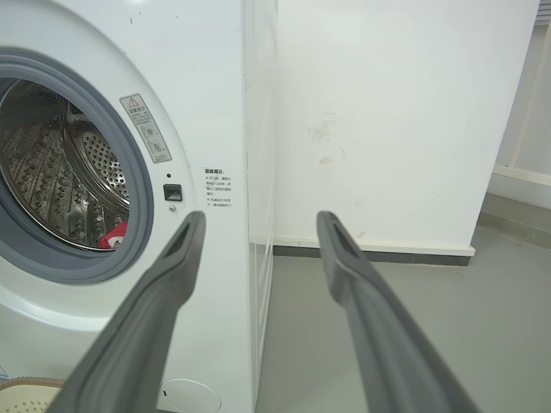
Operator: How far do you reckon the surface at (x=53, y=326) is from the surface at (x=230, y=51)? Round it. Don't use digits.
Robot: twenty-one inches
Operator: Which is the more distant of the surface at (x=57, y=212) and the surface at (x=53, y=326)?
Robot: the surface at (x=57, y=212)
Operator: how far past the surface at (x=26, y=263) is the surface at (x=465, y=134), depth-wise
Round it. Don't use digits.
Robot: seventeen inches
Operator: What is the distance between the camera and the surface at (x=230, y=51)? Round it. Don't use digits.
Robot: eleven inches
Operator: quick q: the surface at (x=11, y=86) farther from cam than the surface at (x=187, y=18)? Write 1 for yes and 0 for no.
Robot: 1
